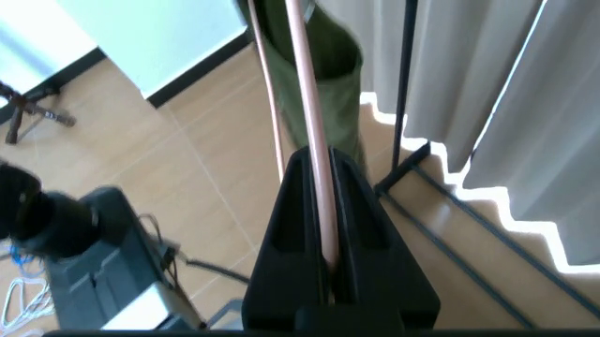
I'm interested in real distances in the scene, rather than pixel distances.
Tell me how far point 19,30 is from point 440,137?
2.40 m

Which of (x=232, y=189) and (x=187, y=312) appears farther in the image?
(x=232, y=189)

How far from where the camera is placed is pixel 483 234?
97.7 cm

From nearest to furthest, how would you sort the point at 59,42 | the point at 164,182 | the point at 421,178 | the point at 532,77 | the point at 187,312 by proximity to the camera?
the point at 187,312 → the point at 532,77 → the point at 421,178 → the point at 164,182 → the point at 59,42

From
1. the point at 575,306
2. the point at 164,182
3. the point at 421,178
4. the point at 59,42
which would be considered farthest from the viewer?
the point at 59,42

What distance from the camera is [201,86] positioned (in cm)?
170.1

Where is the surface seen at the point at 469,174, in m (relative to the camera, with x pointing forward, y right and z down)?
(1.017, 0.574, 0.015)

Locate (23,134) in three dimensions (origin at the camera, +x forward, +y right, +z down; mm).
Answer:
(1950, -1791, -235)

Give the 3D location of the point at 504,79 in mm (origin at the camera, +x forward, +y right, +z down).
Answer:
(698, 479, -212)

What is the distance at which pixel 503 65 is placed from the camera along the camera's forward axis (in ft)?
2.19

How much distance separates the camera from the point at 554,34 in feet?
1.73

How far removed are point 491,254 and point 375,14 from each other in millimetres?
808

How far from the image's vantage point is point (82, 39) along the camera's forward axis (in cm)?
198.4

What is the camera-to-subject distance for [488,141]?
2.786 ft

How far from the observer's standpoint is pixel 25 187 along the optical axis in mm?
352

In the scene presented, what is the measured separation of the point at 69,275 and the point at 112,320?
108 mm

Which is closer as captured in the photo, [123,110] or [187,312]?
[187,312]

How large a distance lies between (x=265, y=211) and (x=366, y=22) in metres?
0.78

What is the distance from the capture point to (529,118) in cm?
66.7

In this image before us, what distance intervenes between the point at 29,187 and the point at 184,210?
1.03 meters

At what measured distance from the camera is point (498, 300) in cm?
88.3

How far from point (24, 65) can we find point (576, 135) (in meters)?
2.74

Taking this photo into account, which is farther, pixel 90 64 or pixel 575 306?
pixel 90 64
